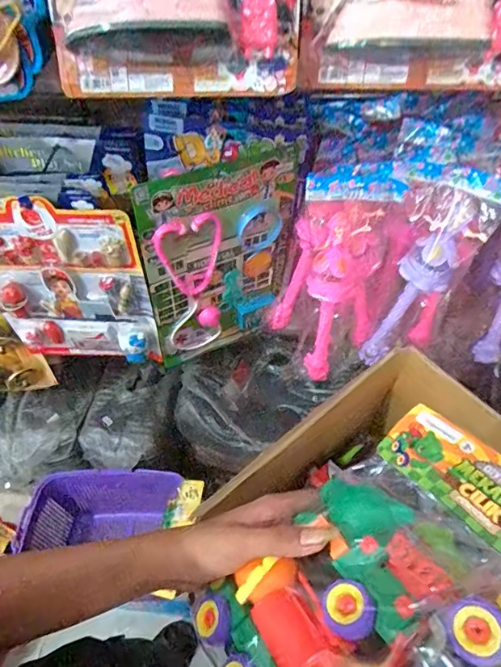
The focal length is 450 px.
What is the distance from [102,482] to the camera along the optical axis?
1179 mm

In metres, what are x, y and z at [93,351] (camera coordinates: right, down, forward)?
(-0.352, 0.042, 1.002)

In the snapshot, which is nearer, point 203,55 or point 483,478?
point 483,478

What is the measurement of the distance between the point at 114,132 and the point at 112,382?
2.404ft

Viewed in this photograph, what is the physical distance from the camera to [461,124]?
68.9 cm

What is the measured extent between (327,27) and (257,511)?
1.483ft

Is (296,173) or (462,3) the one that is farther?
(296,173)

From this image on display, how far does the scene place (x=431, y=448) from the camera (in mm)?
368

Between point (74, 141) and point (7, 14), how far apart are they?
32.6 cm

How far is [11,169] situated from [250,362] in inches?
30.44

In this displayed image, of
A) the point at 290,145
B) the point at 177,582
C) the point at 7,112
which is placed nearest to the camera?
the point at 177,582

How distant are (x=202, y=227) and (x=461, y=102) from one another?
458 millimetres

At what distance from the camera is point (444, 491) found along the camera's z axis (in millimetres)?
338

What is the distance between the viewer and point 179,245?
74.7 centimetres

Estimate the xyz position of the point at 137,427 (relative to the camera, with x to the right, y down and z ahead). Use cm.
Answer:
(-31.1, 26.0, 122.4)

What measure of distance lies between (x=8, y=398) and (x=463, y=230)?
4.104ft

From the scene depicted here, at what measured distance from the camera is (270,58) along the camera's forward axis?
439mm

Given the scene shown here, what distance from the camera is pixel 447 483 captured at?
342mm

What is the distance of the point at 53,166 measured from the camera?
32.19 inches

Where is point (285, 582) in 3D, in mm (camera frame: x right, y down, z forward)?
(26, 186, 328)

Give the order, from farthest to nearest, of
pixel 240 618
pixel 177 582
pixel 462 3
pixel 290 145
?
pixel 290 145 → pixel 462 3 → pixel 177 582 → pixel 240 618

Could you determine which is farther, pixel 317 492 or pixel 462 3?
pixel 462 3

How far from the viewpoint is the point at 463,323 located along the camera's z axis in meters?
1.208
